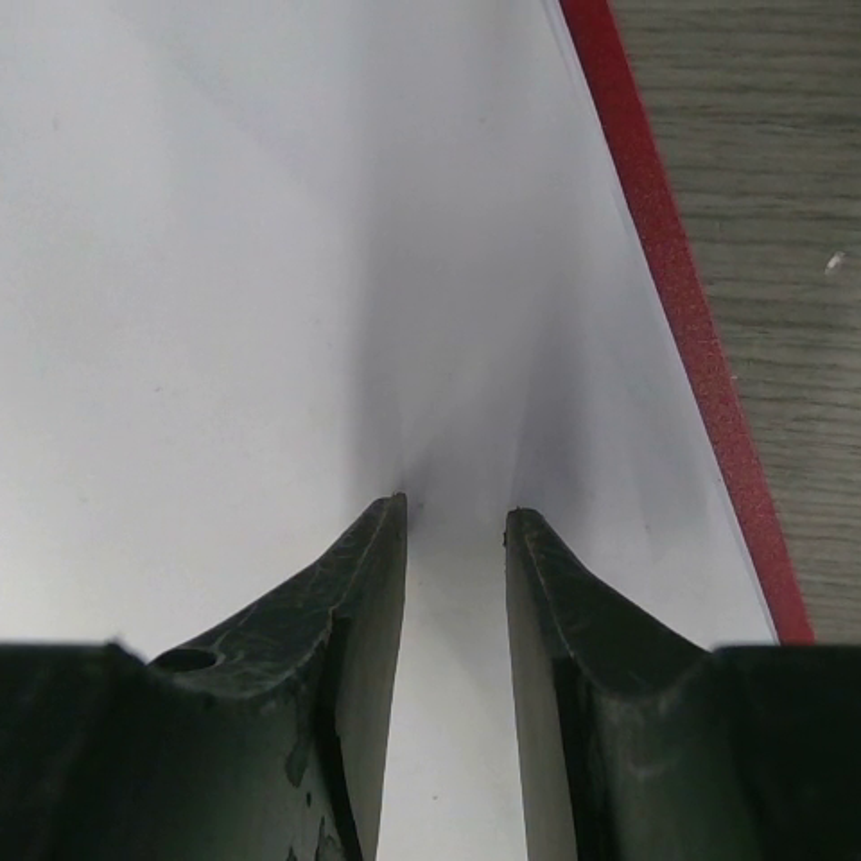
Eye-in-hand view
- Should you shift left or right to be lined up with the spot at pixel [151, 269]? Reply in plain English.
- In this image, the spot at pixel [151, 269] sits on the gripper's left.
- how far forward must the claw go to be level with the spot at pixel [151, 269]
Answer in millimeters. Reply in plain English.
- Projected onto the approach axis, the distance from the fingertips to the spot at pixel [151, 269] comes to 34 mm.
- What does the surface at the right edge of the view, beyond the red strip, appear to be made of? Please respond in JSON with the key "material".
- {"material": "wood or a wood-effect laminate"}
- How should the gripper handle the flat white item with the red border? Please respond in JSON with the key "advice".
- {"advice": "Approach it from an exposed edge, grasp it gently, and avoid pressing the fingertips into its flat face, so as not to scratch or crease it."}
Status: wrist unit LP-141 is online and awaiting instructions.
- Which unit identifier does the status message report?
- The status message reports the unit identifier LP-141.
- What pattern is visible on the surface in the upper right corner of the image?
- Streaky wood-like grain
